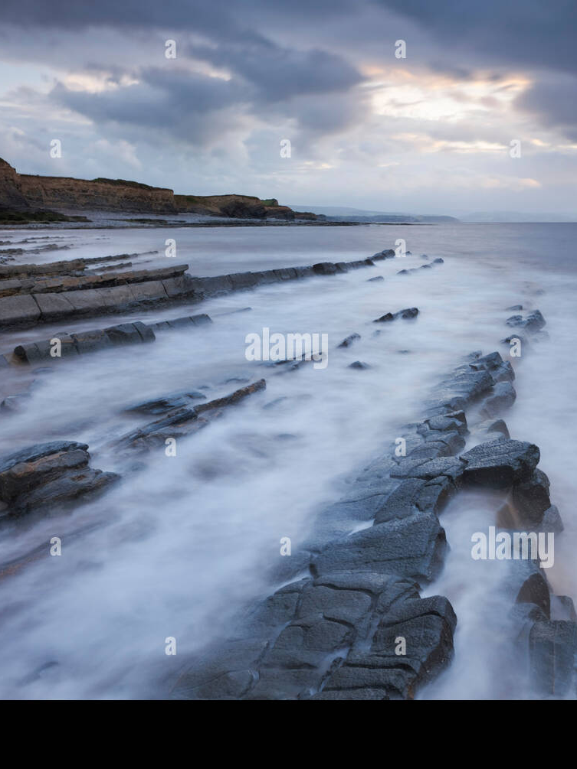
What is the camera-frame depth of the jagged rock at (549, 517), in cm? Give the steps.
Edges: (552, 504), (552, 532)
True size across the line of sight ~ 20.4 cm
Apparent size = 532 - 504 = 28 px
Focal length ~ 540 px
Depth = focal length * true size / apparent size = 540 * 20.4 / 28 = 393.4 cm
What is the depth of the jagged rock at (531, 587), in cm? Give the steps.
Edges: (524, 563), (549, 618)
True size across the line of sight ~ 34.5 cm
Apparent size = sqrt((549 - 524)**2 + (618 - 563)**2) = 60 px
Depth = focal length * true size / apparent size = 540 * 34.5 / 60 = 310.5 cm
